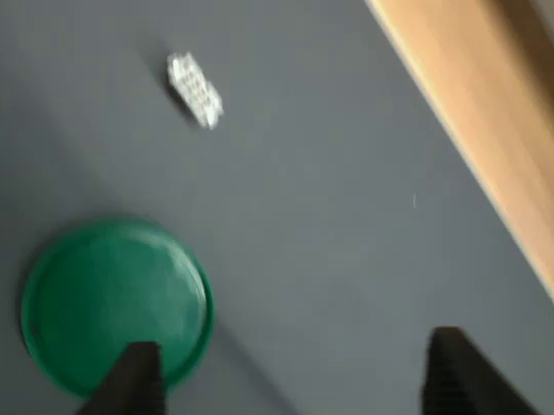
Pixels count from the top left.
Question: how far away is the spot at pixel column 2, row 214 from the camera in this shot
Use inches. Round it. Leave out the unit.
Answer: 11

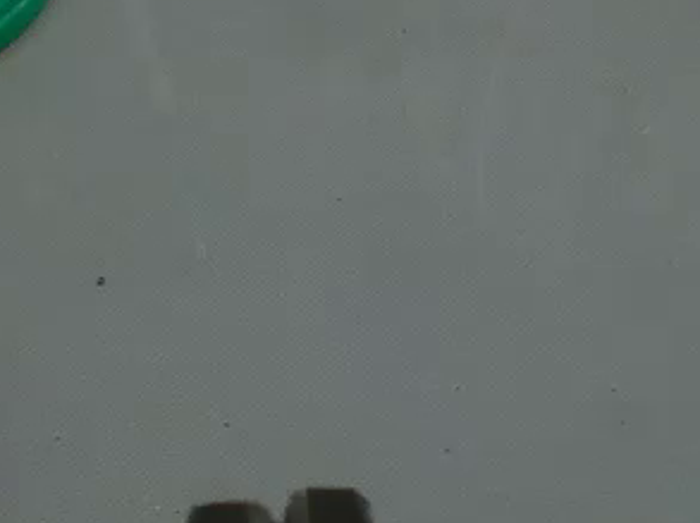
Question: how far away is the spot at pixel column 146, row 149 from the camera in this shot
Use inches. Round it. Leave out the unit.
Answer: 11

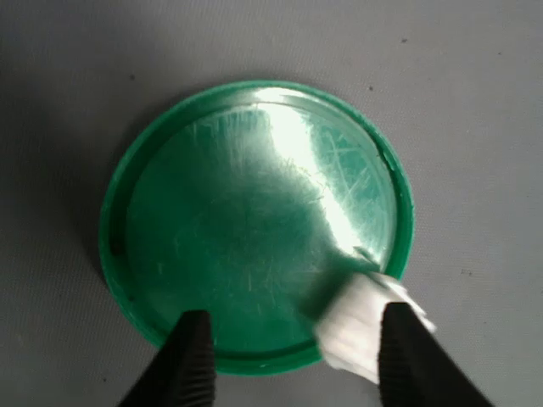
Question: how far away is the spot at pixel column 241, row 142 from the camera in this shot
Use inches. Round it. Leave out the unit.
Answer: 5

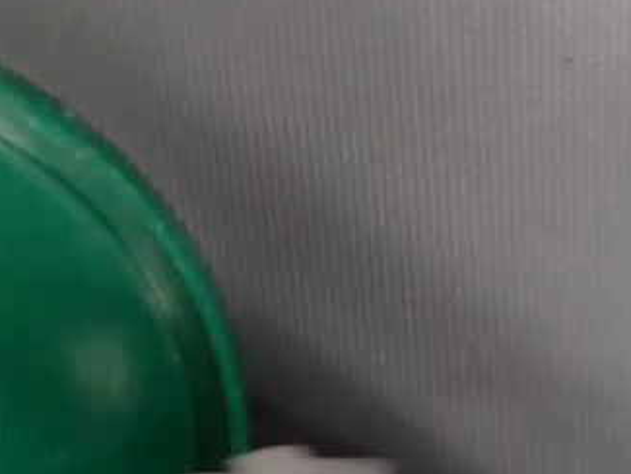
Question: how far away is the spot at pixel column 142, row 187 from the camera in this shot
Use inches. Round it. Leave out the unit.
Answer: 5

